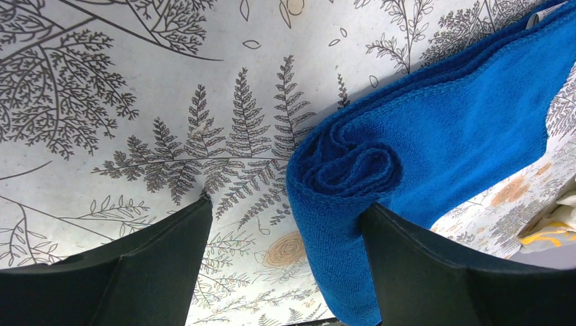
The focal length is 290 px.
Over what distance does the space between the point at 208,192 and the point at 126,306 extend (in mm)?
75

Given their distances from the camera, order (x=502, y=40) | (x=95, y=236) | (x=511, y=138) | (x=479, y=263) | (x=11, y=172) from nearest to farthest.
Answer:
(x=479, y=263)
(x=11, y=172)
(x=95, y=236)
(x=502, y=40)
(x=511, y=138)

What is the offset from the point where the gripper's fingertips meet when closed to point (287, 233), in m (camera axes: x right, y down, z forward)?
(0.002, 0.027, 0.049)

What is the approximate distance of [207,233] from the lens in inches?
5.75

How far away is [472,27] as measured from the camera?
0.498ft

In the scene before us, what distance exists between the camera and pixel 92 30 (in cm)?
8.6

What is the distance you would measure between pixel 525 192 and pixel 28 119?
48.8cm

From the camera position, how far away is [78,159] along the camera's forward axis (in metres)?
0.11

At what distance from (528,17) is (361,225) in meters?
0.15

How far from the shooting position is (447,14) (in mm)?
140

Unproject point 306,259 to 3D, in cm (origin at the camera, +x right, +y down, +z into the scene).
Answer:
(1.4, 7.5, 23.3)

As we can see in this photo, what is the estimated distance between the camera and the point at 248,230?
0.18 m

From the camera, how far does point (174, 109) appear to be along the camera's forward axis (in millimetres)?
112

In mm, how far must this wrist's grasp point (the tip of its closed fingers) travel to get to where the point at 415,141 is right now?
86

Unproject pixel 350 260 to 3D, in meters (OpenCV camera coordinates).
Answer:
(0.034, 0.053, 0.161)

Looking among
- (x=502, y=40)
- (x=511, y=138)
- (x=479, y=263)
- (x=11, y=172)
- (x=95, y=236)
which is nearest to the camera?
(x=479, y=263)

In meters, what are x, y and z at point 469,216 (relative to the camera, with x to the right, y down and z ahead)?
(0.212, 0.060, 0.340)

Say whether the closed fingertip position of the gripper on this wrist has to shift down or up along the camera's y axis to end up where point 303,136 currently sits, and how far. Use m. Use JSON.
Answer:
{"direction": "up", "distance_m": 0.035}

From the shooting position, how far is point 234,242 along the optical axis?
179 millimetres

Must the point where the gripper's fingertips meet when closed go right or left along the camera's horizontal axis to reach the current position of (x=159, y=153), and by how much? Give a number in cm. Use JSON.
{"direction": "left", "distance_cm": 5.1}

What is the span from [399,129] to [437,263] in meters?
0.10

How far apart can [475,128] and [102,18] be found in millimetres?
207

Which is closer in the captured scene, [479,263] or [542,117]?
[479,263]

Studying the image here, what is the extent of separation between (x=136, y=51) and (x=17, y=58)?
0.101 feet

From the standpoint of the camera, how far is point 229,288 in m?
0.21

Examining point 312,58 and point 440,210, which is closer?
point 312,58

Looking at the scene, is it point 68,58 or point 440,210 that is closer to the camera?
point 68,58
